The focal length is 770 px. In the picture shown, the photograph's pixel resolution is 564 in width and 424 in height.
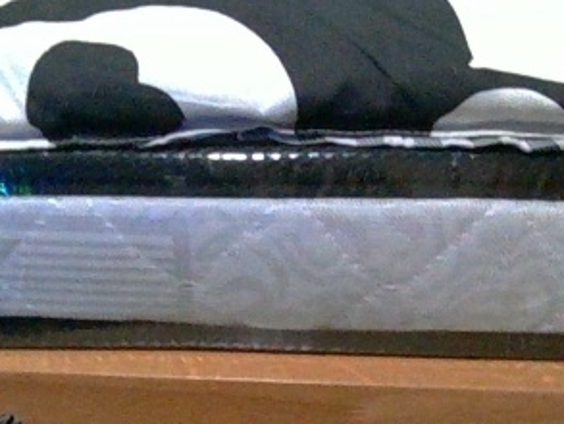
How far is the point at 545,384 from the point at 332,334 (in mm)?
87

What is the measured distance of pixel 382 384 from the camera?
297 millimetres

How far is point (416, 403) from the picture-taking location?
0.298 meters

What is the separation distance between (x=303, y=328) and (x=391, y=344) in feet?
0.121

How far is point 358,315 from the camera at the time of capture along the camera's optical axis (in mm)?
304

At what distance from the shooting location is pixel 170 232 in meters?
0.289

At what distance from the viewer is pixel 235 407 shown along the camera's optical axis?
0.993 feet

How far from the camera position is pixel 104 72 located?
0.278m

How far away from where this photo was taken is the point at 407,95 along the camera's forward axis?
0.902 ft

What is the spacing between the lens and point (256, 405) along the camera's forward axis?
0.302 meters

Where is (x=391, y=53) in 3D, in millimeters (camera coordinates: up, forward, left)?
(57, 282, -40)

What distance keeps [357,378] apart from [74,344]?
117 millimetres

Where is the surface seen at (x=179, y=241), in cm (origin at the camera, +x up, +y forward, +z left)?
(-1.2, 29.1, 3.8)

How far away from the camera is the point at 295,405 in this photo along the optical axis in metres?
0.301

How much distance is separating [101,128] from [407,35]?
0.384ft

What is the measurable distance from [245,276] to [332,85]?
0.079 meters

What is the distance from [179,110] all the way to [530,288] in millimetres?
149

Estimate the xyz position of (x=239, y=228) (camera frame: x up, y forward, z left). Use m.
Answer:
(-0.007, 0.287, 0.016)
